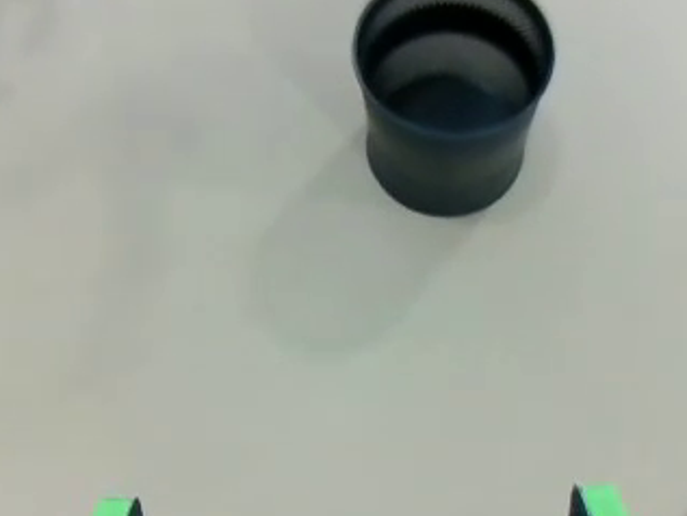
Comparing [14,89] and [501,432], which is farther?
[14,89]

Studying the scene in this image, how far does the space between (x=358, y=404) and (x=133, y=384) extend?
4.53 inches

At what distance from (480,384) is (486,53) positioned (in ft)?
0.525

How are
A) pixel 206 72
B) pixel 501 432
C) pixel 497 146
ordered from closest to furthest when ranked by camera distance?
1. pixel 497 146
2. pixel 501 432
3. pixel 206 72

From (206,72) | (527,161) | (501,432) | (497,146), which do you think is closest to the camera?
(497,146)

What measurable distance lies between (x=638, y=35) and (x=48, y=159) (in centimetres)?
34.2

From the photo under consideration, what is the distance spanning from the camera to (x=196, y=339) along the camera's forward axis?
390 millimetres

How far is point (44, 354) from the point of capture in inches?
15.52

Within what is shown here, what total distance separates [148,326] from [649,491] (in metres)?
0.264

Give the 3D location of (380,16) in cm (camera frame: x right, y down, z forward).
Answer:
(1.6, -10.5, 32.9)

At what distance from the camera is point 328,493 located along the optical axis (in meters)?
0.364

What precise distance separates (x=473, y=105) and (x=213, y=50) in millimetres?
151

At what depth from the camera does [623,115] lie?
40.2 cm

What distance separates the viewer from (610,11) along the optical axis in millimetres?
419

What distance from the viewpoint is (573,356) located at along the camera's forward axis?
1.219 ft

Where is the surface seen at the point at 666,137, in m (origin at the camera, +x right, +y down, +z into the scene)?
(0.174, -0.066, 0.397)

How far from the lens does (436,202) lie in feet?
1.246

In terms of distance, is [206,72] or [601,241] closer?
[601,241]

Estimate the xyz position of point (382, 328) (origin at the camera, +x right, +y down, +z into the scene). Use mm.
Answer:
(19, 34, 383)

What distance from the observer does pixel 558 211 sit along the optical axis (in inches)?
15.40

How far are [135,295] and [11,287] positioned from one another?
7.5 centimetres

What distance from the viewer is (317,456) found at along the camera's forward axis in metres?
0.370

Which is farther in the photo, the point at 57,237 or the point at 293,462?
the point at 57,237
